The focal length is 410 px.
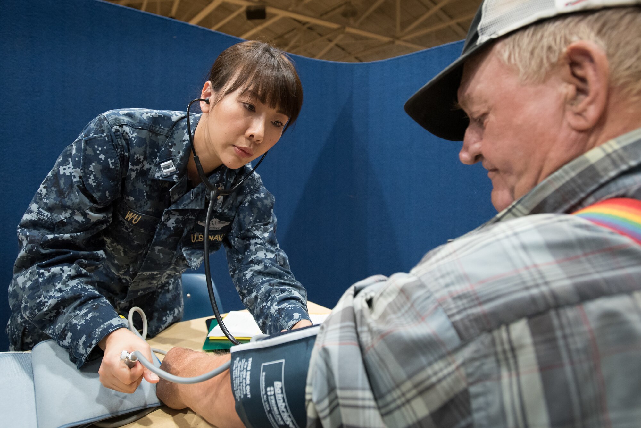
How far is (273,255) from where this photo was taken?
1104 millimetres

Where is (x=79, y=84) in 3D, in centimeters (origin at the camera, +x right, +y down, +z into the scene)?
(-91, -49, 157)

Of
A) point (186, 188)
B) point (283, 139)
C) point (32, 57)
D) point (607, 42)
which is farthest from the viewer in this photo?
point (283, 139)

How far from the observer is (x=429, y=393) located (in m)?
0.33

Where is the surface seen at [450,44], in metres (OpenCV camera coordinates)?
(0.60, -0.79, 1.91)

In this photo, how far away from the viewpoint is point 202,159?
3.64ft

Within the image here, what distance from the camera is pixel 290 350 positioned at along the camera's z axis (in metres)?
0.46

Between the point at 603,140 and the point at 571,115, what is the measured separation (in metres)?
0.04

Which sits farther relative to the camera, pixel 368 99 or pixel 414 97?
pixel 368 99

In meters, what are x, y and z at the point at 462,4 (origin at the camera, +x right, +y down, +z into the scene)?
(1.94, -2.88, 5.66)

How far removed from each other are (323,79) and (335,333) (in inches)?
83.5

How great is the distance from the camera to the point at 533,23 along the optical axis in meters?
0.43

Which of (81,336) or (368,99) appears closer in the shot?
(81,336)

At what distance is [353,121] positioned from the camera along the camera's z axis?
94.7 inches

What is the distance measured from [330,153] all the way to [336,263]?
2.15 feet

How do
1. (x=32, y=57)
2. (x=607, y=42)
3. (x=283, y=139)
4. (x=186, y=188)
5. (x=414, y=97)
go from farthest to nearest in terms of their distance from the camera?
1. (x=283, y=139)
2. (x=32, y=57)
3. (x=186, y=188)
4. (x=414, y=97)
5. (x=607, y=42)

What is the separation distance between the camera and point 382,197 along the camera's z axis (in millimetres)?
2338

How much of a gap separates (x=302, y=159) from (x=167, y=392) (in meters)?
1.72

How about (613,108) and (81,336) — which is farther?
(81,336)

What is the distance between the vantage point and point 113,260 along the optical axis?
1.11 metres

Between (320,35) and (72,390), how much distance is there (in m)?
6.94

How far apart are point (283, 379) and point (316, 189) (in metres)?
1.95

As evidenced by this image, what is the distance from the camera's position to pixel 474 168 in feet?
6.31
